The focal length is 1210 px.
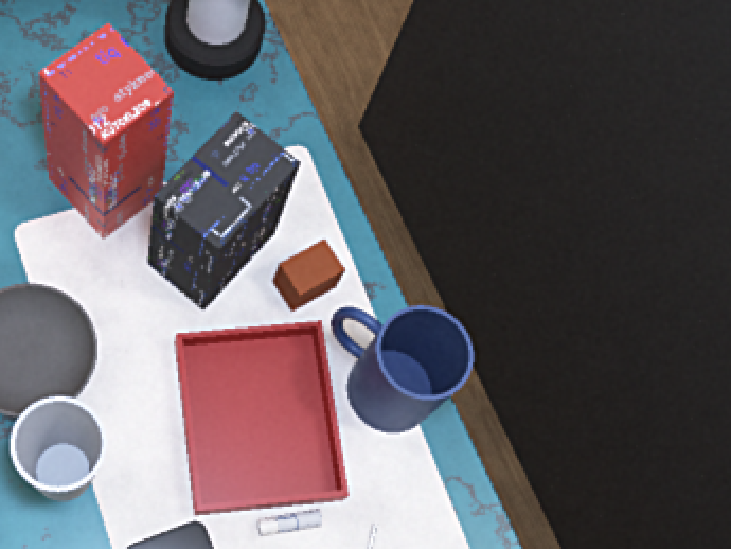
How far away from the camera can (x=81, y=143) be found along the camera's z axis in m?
0.886

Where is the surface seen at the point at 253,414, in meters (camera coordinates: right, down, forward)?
(-0.091, 0.115, 0.992)

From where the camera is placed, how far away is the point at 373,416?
98.5 centimetres

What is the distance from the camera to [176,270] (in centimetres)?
98.0

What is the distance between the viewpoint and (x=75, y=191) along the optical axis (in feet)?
3.242

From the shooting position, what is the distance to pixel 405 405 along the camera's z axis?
93.1cm

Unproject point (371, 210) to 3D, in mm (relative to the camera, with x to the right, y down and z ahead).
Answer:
(8, -99, 1910)

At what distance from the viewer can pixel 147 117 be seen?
2.859ft

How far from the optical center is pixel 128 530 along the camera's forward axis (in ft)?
3.089

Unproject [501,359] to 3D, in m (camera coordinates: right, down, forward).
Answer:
(0.187, 0.119, 1.754)

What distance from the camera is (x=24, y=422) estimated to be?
85.5cm

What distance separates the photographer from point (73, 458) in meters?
0.947
